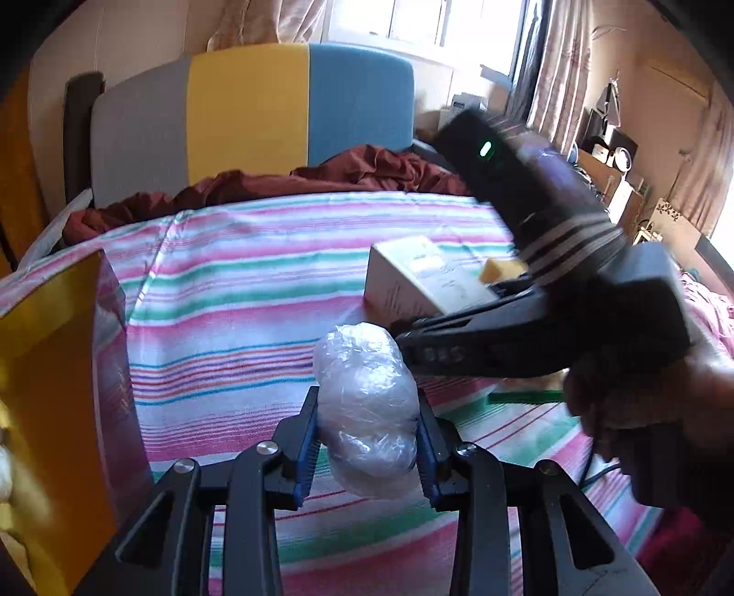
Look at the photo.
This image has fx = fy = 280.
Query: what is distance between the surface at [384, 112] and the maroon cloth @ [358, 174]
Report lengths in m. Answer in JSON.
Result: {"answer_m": 0.488}
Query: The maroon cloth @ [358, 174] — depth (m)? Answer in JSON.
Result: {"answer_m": 0.485}
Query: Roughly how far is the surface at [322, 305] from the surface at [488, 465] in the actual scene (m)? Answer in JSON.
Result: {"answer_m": 0.173}
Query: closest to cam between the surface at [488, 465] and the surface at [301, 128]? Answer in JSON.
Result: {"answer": "surface at [488, 465]"}
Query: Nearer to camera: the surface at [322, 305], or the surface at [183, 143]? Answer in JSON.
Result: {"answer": "surface at [322, 305]"}
